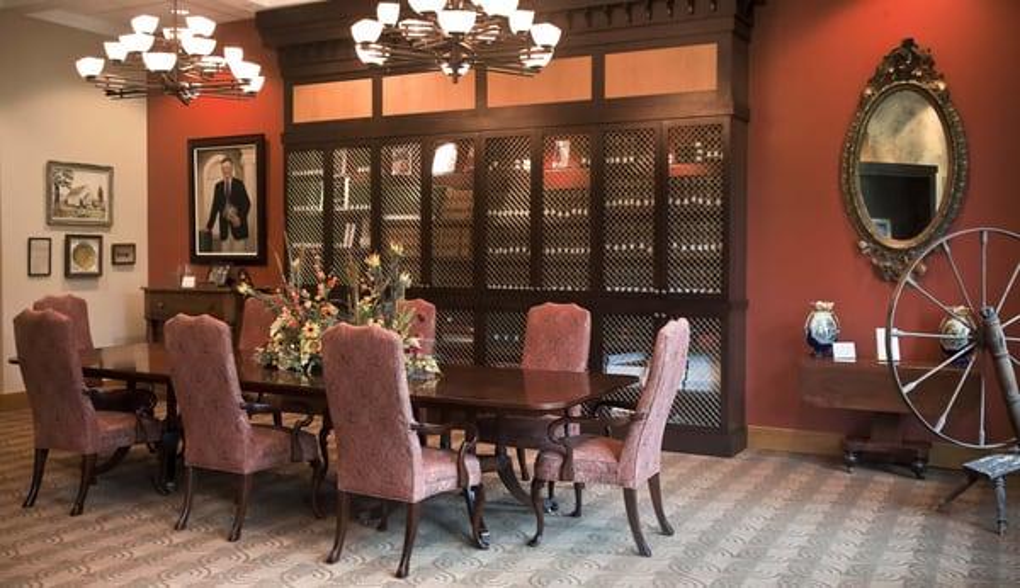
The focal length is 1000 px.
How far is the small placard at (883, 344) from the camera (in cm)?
648.0
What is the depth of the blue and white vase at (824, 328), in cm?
651.2
